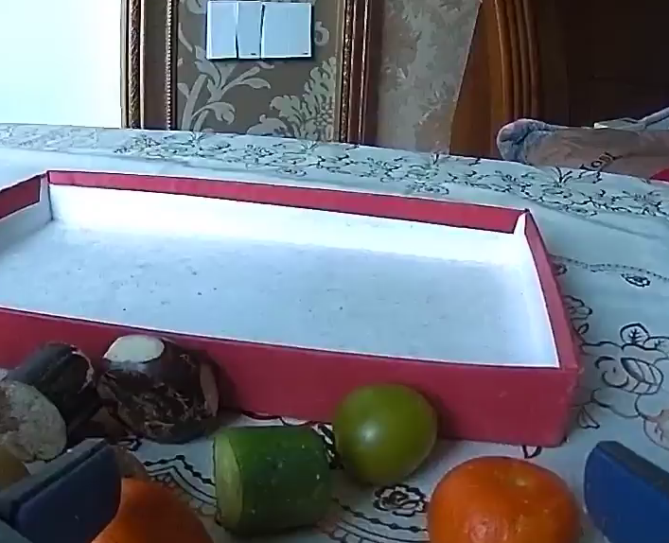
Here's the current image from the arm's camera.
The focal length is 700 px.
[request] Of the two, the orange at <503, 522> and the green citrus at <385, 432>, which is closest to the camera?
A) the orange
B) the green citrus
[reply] A)
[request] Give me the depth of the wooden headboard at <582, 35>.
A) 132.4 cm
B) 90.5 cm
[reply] A)
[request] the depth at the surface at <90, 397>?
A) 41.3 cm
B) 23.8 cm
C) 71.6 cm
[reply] B)
